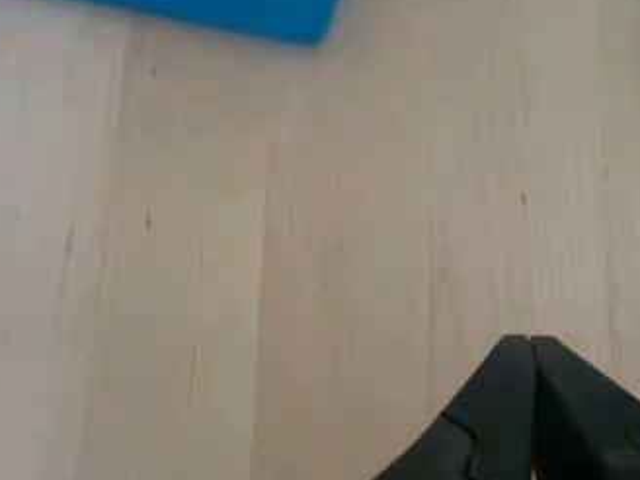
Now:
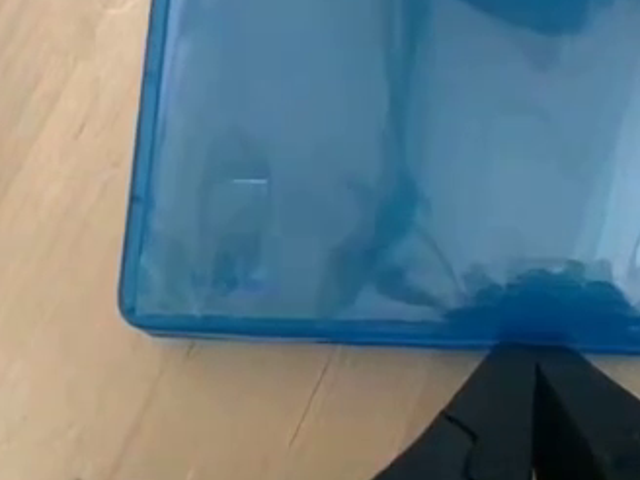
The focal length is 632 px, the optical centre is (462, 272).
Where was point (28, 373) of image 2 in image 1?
[3, 429]
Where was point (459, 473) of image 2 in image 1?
on the gripper
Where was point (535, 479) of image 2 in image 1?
on the gripper
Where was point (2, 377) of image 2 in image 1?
out of view
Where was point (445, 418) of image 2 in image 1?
on the gripper
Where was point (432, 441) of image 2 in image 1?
on the gripper
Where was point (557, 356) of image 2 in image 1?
on the gripper
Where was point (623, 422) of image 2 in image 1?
on the gripper
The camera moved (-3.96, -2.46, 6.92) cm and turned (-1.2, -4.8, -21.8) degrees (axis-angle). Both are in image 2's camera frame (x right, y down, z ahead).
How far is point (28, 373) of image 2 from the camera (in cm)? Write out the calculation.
Match in image 1: (3, 429)
Lens distortion: small
Corrected for the turn = (3, 429) rotated by (1.2, 4.8, 21.8) degrees = (58, 246)
Disparity in y = 246 - 373 = -127 px
Pixels from centre = 246 - 272 = -26 px
Depth = (focal length × move down - pixels from centre × move ahead) / disparity = (632 × (-2.46) - (-26) × 6.92) / (-127) = (-1554.72 - (-179.92)) / (-127) = -1374.8 / (-127) = 10.8 cm
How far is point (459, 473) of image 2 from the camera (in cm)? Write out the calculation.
Match in image 1: it moves with the camera, so can't triangulate
Estimated depth ≈ 6.2 cm
